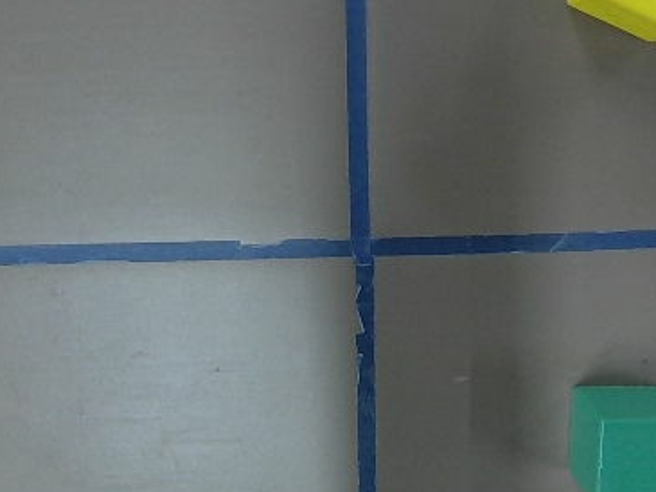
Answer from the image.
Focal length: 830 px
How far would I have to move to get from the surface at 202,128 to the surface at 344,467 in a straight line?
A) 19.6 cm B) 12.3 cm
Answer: A) 19.6 cm
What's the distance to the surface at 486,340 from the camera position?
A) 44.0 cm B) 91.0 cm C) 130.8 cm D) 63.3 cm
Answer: A) 44.0 cm
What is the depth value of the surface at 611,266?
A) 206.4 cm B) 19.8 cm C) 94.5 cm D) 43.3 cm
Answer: D) 43.3 cm
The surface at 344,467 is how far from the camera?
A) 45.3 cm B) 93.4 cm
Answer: A) 45.3 cm
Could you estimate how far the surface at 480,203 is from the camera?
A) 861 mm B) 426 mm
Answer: B) 426 mm
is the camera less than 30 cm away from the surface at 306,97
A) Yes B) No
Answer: B) No
